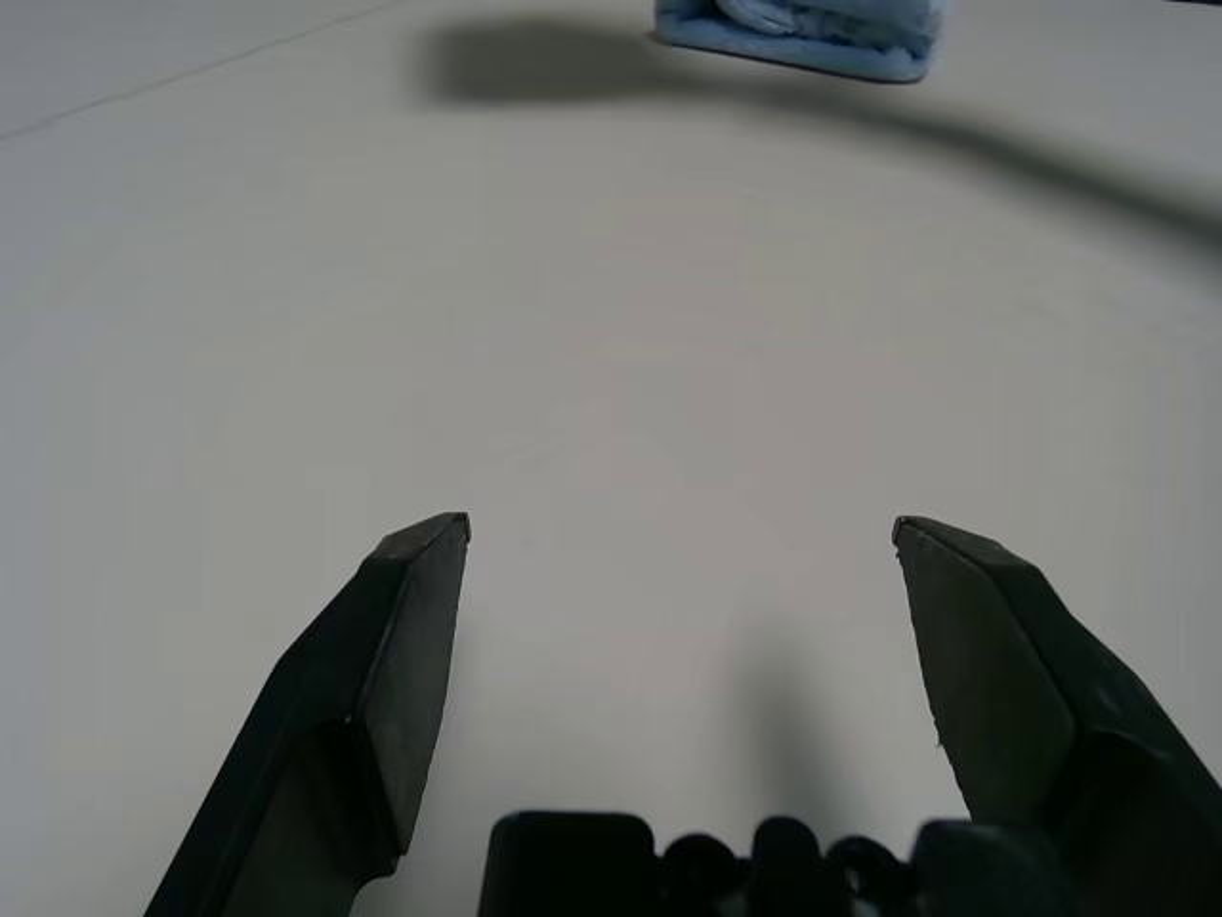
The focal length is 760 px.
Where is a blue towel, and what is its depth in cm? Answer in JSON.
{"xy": [867, 39], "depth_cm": 41.8}
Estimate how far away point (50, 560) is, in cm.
18.3
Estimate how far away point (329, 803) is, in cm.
7.8
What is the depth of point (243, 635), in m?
0.171
